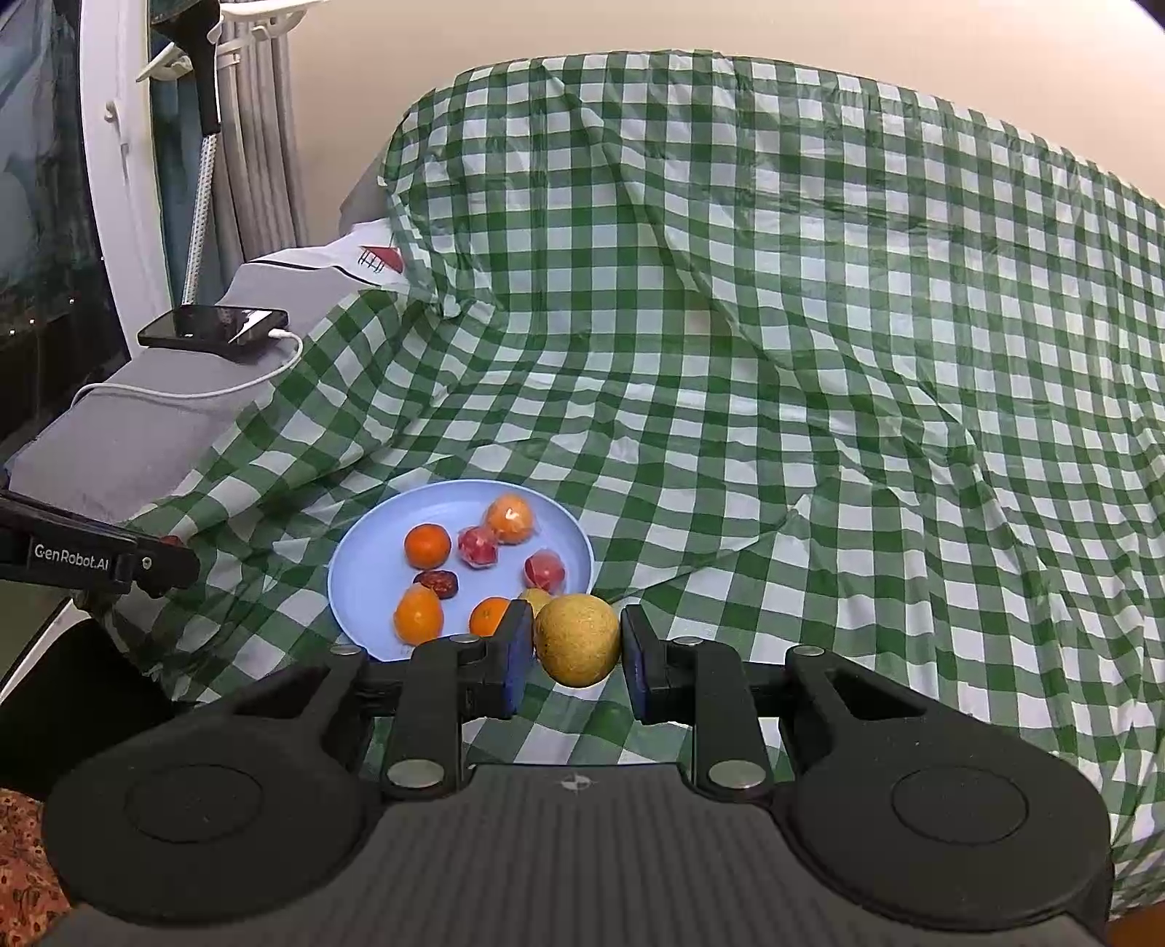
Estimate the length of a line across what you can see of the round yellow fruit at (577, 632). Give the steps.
Real span ≈ 2.4 cm
Edge pixels: (577, 594), (577, 687)
Span in pixels = 687 - 594 = 93 px
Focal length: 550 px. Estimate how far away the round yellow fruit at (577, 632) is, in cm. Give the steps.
Distance from the camera = focal length × real span / span in pixels = 550 × 2.4 / 93 = 14.2 cm
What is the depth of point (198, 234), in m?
0.631
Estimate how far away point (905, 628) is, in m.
0.351
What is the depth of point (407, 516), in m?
0.451
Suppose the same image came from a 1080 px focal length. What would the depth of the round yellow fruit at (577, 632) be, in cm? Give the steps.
Distance from the camera = focal length × real span / span in pixels = 1080 × 2.4 / 93 = 27.9 cm
